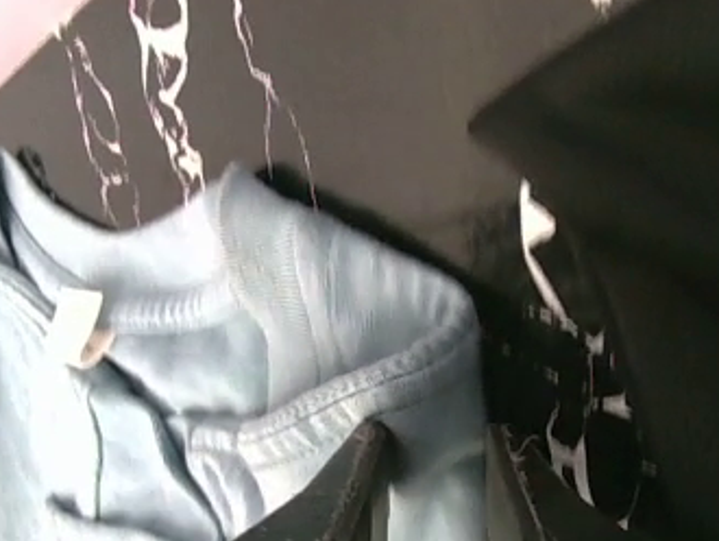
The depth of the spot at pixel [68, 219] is 10.3 inches.
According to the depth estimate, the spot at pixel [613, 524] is 3.7 inches from the camera.
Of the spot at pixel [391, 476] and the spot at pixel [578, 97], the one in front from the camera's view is the spot at pixel [578, 97].
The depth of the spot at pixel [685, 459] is 4.7 inches.
